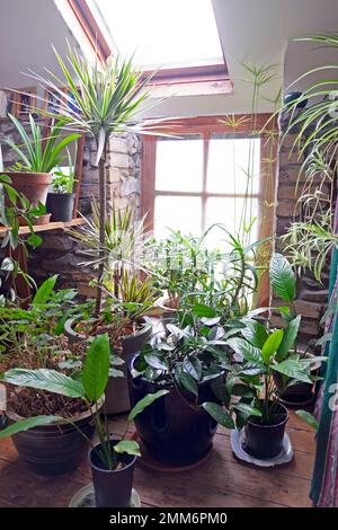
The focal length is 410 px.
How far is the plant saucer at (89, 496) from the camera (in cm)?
120.0
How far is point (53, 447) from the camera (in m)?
1.303
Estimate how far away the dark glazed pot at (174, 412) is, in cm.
133.8
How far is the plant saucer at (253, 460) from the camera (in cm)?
145.1
